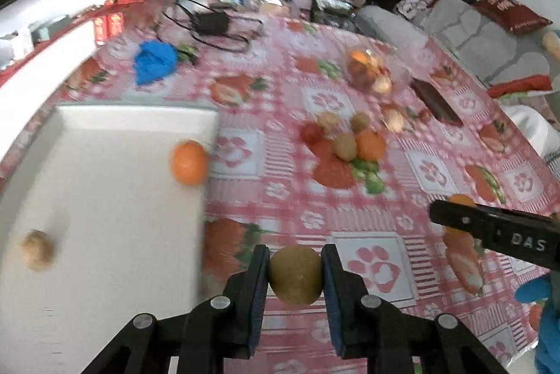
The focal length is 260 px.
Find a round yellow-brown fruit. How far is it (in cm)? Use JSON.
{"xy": [294, 270], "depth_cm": 10.2}
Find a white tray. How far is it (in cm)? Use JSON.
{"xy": [93, 182], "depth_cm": 18.4}
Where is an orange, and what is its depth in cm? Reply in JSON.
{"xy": [189, 156], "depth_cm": 18.9}
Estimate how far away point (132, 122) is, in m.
0.23
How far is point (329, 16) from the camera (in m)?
0.83
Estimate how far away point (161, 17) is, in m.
0.46
